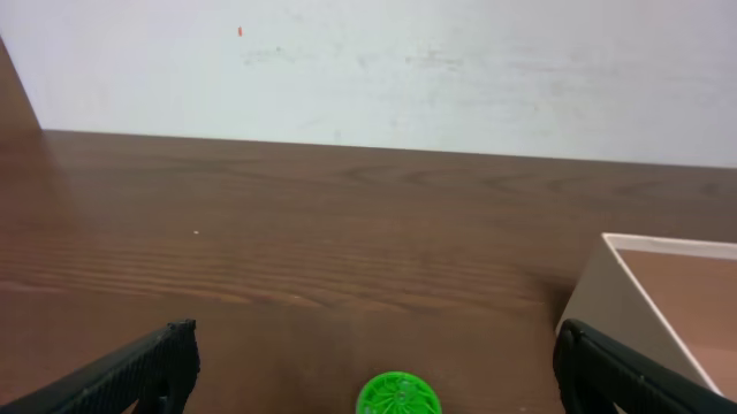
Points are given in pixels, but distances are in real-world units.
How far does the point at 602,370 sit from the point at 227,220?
40.3 cm

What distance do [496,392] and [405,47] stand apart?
440mm

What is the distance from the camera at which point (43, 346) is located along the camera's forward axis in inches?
10.77

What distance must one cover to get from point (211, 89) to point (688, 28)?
26.82 inches

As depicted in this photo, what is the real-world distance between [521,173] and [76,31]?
2.194 ft

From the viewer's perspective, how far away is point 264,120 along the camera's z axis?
582mm

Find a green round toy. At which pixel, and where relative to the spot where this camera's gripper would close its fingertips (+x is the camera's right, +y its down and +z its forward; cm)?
(396,395), offset (1.7, 8.1, 13.3)

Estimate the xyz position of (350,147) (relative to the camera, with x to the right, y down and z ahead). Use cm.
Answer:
(-3.3, -9.6, 60.3)

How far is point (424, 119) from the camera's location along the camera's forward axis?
0.58 m

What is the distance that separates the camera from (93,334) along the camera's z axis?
11.23 inches

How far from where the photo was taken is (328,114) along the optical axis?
0.57 m

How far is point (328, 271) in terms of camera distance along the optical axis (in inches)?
14.09

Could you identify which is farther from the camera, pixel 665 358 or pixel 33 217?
pixel 33 217

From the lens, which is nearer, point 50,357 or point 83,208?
point 50,357

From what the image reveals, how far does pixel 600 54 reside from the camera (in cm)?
52.6

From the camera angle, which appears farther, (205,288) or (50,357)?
(205,288)

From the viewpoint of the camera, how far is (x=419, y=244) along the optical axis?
40.2 cm

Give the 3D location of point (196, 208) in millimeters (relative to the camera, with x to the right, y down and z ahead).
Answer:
(-205, 1, 438)
